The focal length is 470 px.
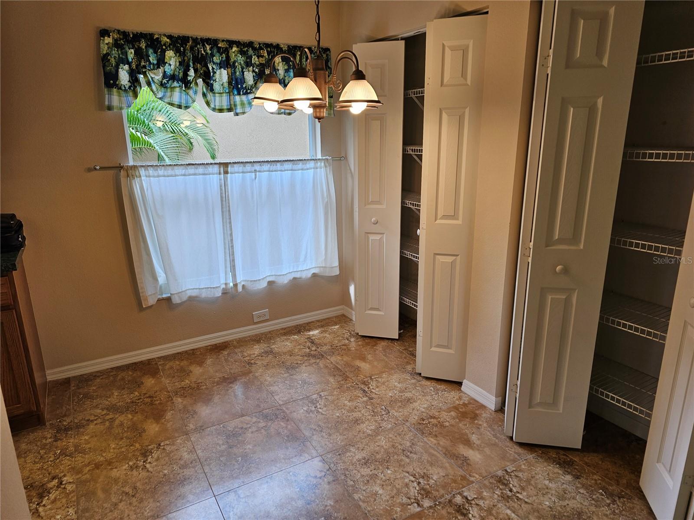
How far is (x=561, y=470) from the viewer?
226cm

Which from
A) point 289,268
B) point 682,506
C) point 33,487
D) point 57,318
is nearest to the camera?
point 682,506

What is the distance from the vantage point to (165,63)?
10.0 ft

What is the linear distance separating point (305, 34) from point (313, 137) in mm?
764

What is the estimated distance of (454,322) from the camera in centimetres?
297

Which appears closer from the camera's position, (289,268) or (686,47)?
(686,47)

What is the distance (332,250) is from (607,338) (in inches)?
85.8

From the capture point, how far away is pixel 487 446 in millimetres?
2441

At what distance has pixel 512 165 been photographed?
7.88 feet

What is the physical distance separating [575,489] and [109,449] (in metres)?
2.32

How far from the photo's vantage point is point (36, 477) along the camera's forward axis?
2270 mm

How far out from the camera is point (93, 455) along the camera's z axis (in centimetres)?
243

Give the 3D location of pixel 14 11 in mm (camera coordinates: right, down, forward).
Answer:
(-1905, -1426, 2680)

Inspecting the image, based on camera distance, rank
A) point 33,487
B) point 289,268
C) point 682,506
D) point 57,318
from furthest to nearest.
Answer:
point 289,268 → point 57,318 → point 33,487 → point 682,506

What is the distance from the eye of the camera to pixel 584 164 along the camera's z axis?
6.74 ft

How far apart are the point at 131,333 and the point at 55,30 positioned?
6.54 feet

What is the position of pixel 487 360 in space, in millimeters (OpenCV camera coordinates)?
(826, 591, 2758)

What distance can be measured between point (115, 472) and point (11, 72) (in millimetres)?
2337

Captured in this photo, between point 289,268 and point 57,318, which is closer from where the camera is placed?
point 57,318

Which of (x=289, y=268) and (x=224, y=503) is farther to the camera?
(x=289, y=268)

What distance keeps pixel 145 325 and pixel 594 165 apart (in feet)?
9.98

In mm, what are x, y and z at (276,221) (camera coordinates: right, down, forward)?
(-557, -307, 3703)

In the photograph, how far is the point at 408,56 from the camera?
358 centimetres
